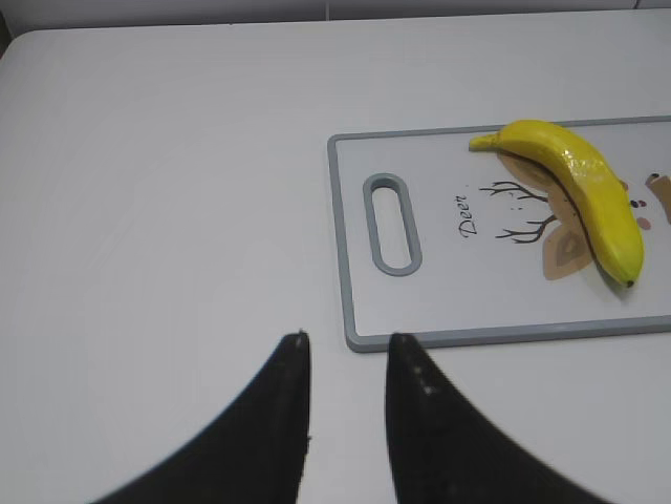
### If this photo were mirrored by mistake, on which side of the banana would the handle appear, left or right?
right

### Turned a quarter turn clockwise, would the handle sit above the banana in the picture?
yes

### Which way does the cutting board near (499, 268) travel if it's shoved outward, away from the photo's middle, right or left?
right

